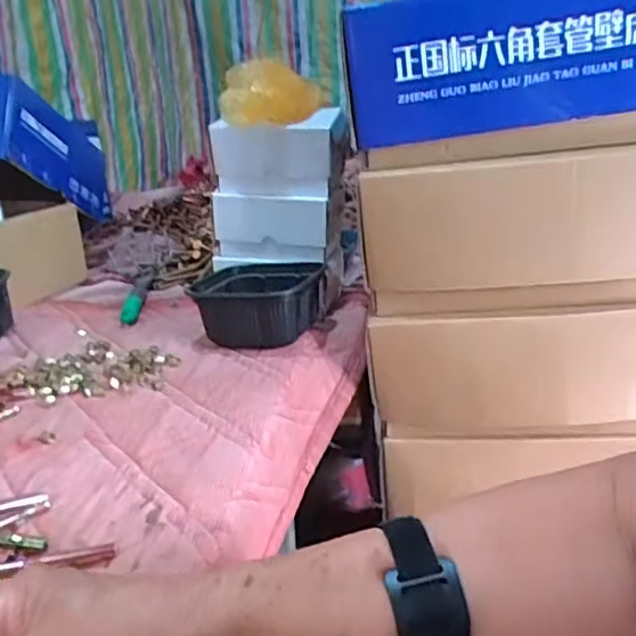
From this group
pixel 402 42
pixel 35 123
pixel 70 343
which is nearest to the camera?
pixel 402 42

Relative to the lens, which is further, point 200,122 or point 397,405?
point 200,122

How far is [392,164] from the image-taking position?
2.537ft

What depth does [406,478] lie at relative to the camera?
2.848 feet

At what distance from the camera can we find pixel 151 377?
2.574 ft

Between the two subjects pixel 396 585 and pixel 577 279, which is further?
pixel 577 279

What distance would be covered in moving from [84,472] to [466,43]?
0.601 metres

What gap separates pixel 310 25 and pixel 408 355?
80.25 inches

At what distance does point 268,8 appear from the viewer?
2392mm

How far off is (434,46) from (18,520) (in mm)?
632

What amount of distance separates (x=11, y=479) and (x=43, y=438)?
0.211 ft

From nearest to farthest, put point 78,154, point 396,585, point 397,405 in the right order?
1. point 396,585
2. point 397,405
3. point 78,154

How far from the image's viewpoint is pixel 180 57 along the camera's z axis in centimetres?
239.0

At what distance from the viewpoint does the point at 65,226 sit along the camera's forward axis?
116.8cm

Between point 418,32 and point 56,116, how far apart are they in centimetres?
69.2

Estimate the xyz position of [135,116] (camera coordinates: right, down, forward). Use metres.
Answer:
(-0.596, -0.655, 2.091)

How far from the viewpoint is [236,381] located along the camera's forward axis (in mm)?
758

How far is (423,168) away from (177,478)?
44.4cm

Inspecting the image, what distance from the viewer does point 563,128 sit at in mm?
732

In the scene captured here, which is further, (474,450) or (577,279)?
(474,450)

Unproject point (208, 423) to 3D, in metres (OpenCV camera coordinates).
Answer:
(-0.117, 0.112, 0.680)

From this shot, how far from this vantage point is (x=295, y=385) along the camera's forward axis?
2.515ft

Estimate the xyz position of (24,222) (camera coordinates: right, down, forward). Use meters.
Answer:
(-0.506, -0.164, 1.106)
